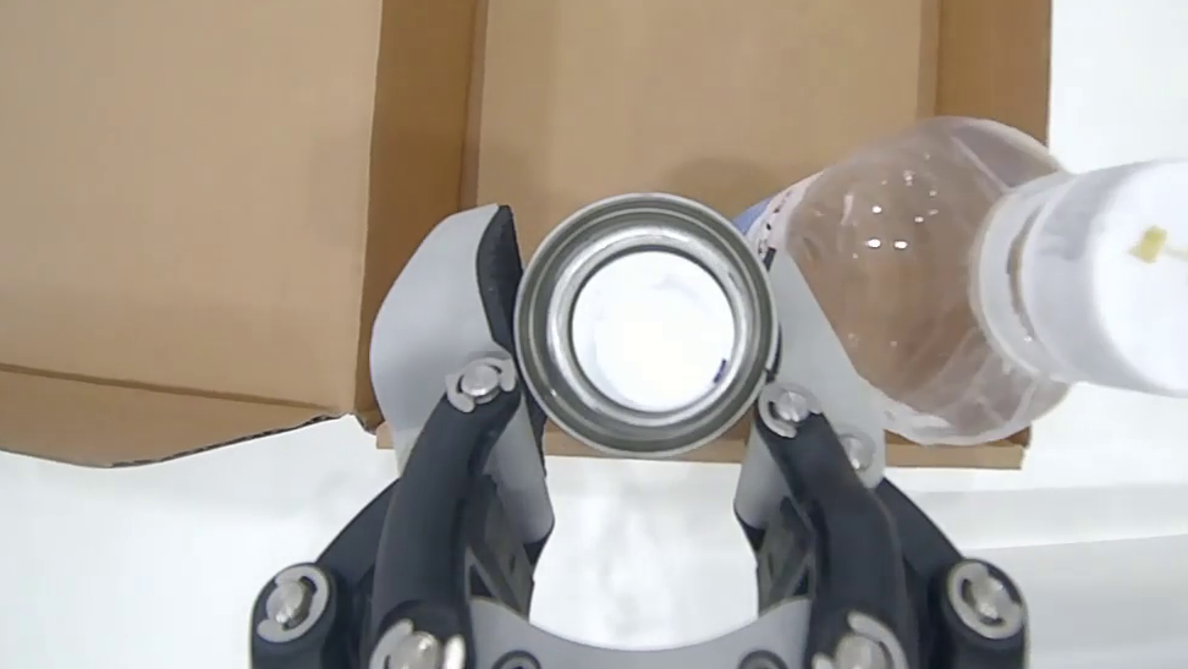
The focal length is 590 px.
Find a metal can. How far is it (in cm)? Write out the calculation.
Pixel: (644, 305)
Edge pixels: (647, 193), (647, 456)
Apparent span = 456 − 193 = 263 px
Real span ≈ 4.6 cm
Depth = focal length × real span ÷ apparent span = 590 × 4.6 ÷ 263 = 10.3 cm
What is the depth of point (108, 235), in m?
0.18
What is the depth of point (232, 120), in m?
0.18
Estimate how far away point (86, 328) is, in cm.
18.5
